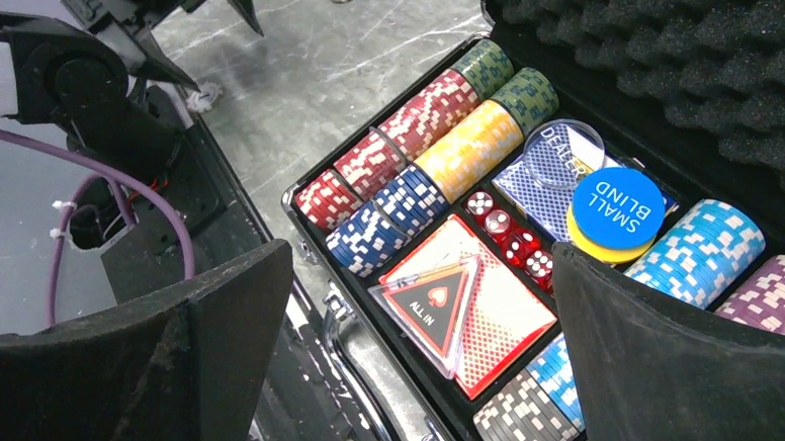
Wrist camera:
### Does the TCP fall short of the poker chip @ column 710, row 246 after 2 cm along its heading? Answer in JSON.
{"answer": true}

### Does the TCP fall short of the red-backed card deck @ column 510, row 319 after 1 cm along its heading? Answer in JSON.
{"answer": true}

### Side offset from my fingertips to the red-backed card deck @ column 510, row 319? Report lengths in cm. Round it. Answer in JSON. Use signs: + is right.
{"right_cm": 5}

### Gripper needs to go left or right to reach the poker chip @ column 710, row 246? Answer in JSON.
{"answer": "right"}

